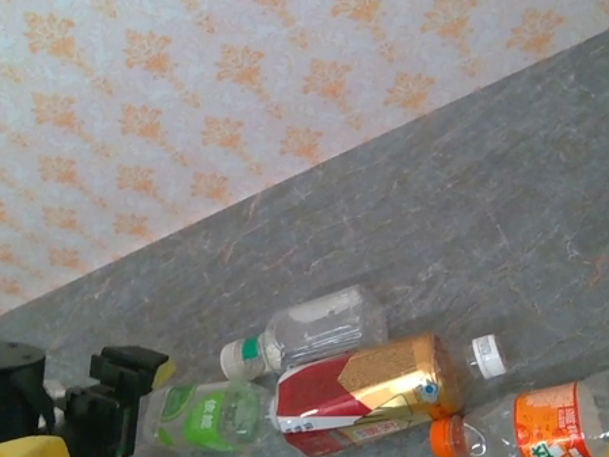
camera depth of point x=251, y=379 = 514 mm
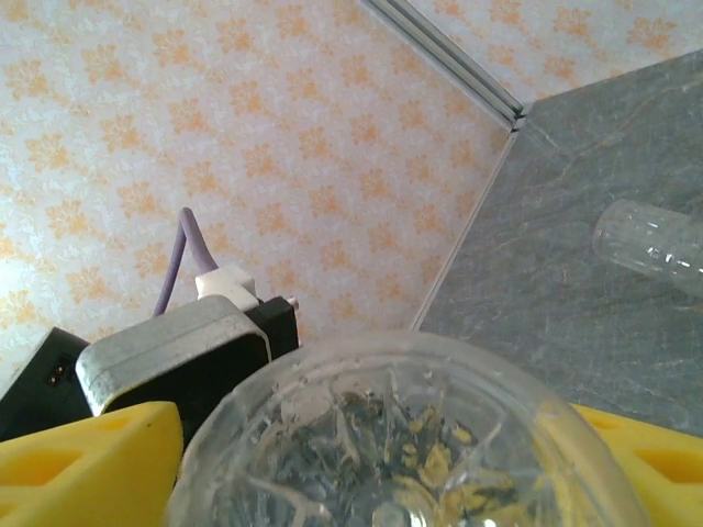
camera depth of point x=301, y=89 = 686 mm
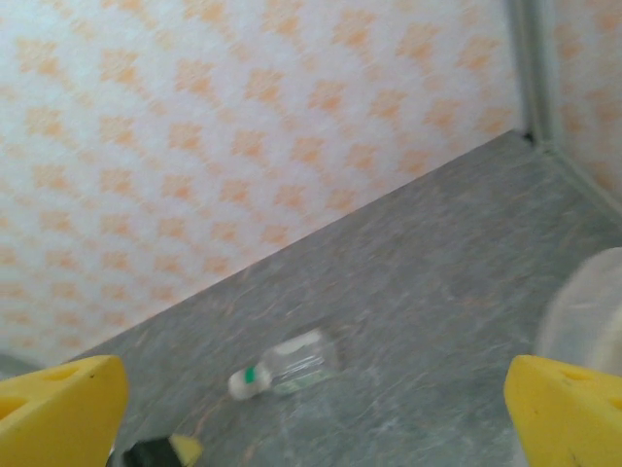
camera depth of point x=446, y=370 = 461 mm
